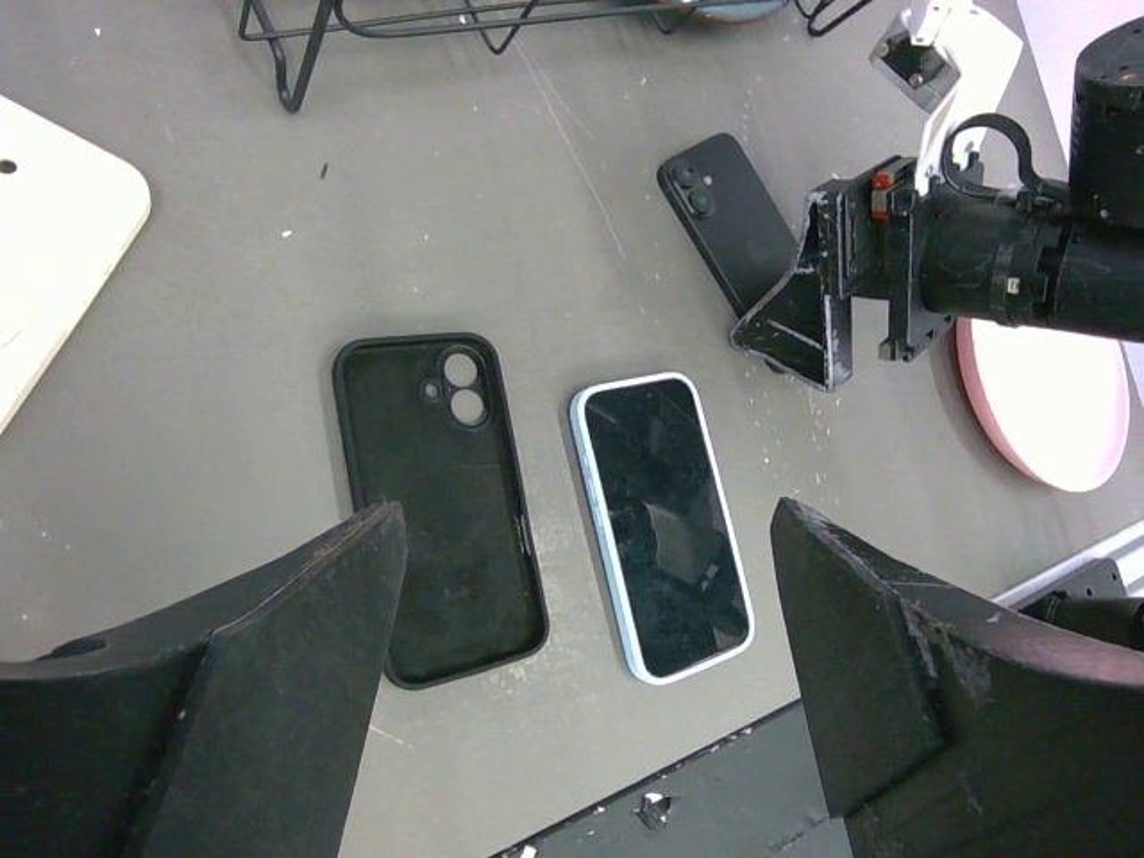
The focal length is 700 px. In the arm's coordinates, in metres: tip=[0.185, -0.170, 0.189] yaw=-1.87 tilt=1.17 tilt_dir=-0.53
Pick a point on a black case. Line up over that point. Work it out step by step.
Black case: pixel (471, 612)
Where the gripper would land: (396, 561)
Gap right in the image ≈ 0.035 m
Gap up in the image ≈ -0.021 m
Image right, in the arm's axes = (cos(yaw), sin(yaw)) = (cos(-1.87), sin(-1.87)) = (-0.295, -0.956)
Image up, in the arm's axes = (-sin(yaw), cos(yaw)) = (0.956, -0.295)
Move = gap right · image right + gap up · image up = 0.035 · (-0.295, -0.956) + (-0.021) · (0.956, -0.295) = (-0.030, -0.027) m
New position = tip + move = (0.185, -0.170) + (-0.030, -0.027) = (0.155, -0.197) m
Length of the move = √((-0.030)² + (-0.027)²) = 0.040 m
Lined up before moving (within 0.02 m)? 0.040 ≥ 0.02, so no
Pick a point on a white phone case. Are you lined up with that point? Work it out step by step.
White phone case: pixel (585, 454)
Where the gripper would land: (396, 561)
Gap right in the image ≈ 0.087 m
Gap up in the image ≈ 0.054 m
Image right, in the arm's axes = (cos(yaw), sin(yaw)) = (cos(-1.87), sin(-1.87)) = (-0.295, -0.956)
Image up, in the arm's axes = (-sin(yaw), cos(yaw)) = (0.956, -0.295)
Move = gap right · image right + gap up · image up = 0.087 · (-0.295, -0.956) + 0.054 · (0.956, -0.295) = (0.026, -0.099) m
New position = tip + move = (0.185, -0.170) + (0.026, -0.099) = (0.211, -0.269) m
Length of the move = √(0.026² + (-0.099)²) = 0.102 m
Lined up (within 0.02 m)? 0.102 ≥ 0.02, so no
